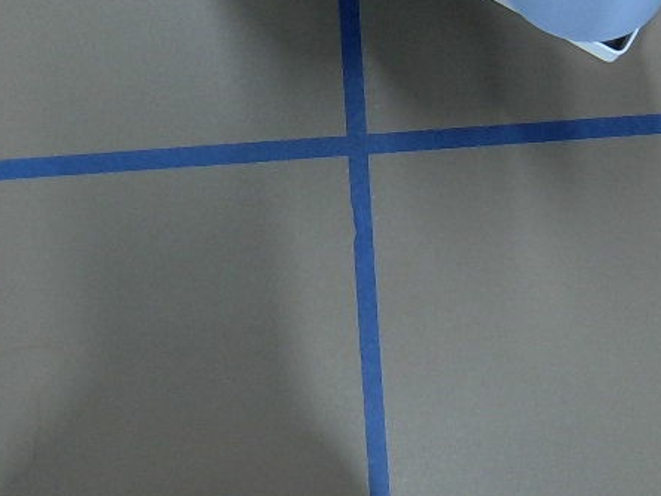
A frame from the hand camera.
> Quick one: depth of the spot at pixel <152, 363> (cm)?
Somewhere near 35.1 cm.
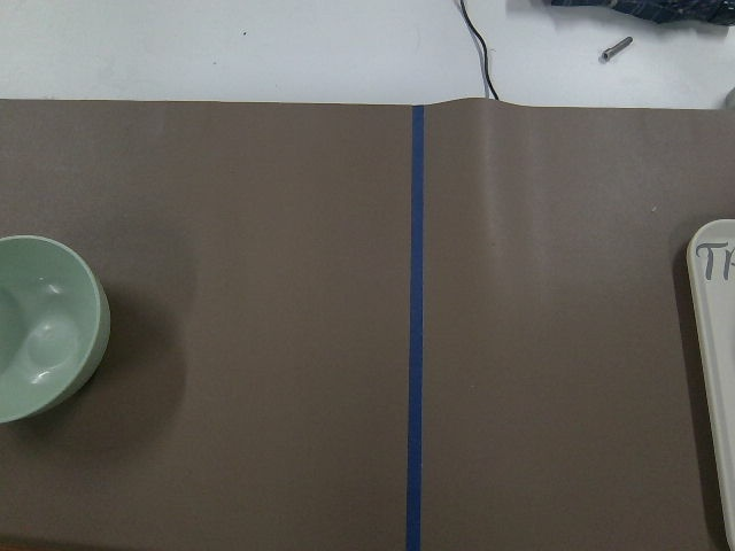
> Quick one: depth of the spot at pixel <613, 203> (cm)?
Somewhere near 44.4 cm.
